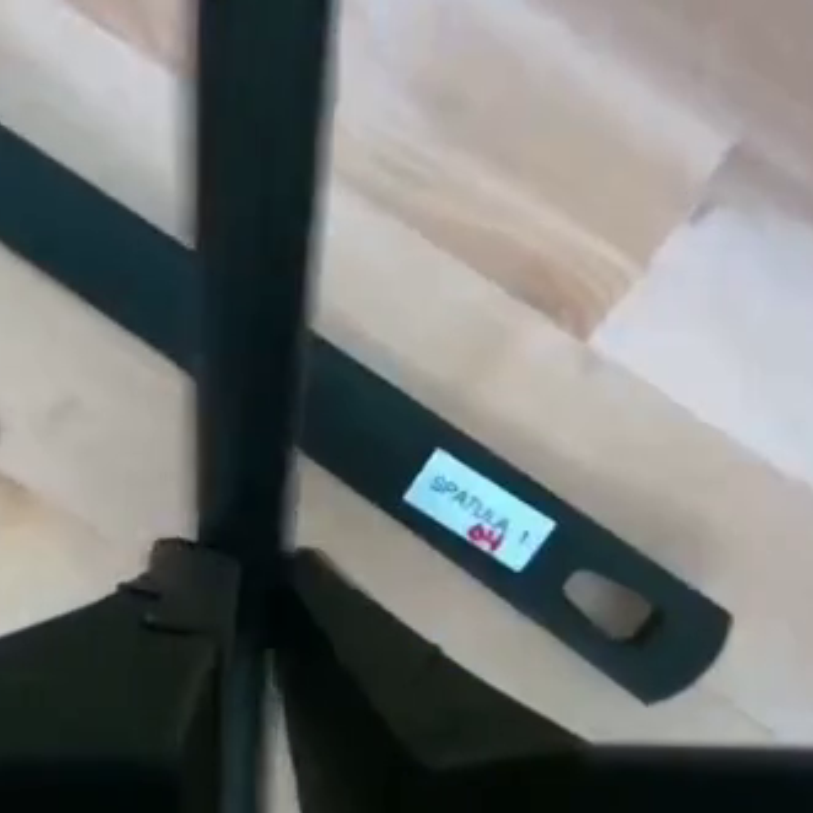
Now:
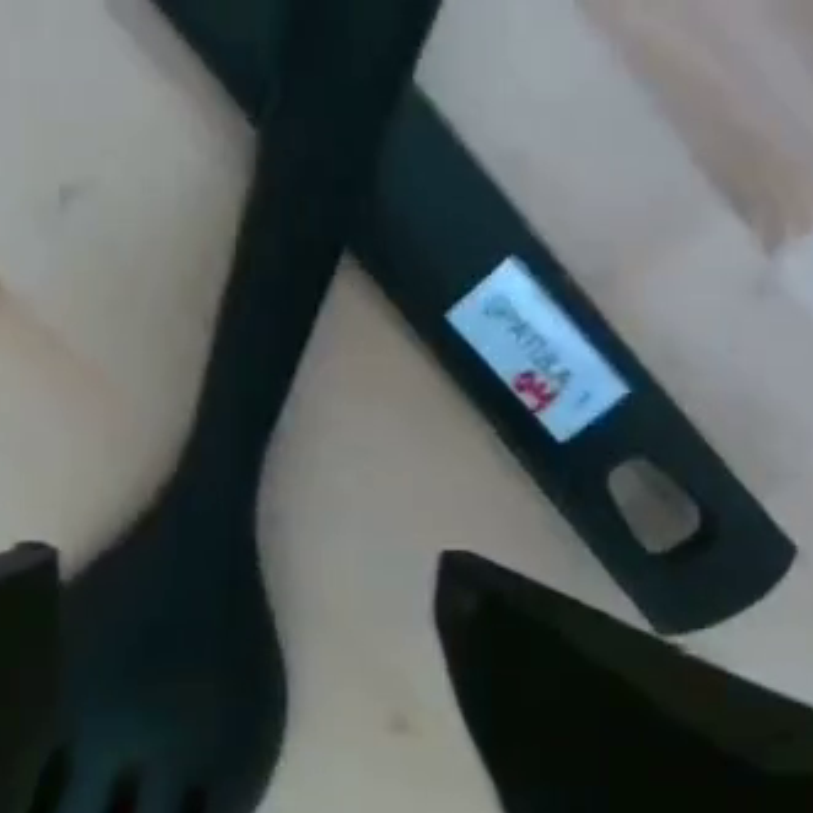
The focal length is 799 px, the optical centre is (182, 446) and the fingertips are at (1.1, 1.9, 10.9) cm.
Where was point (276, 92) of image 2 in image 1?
[204, 359]
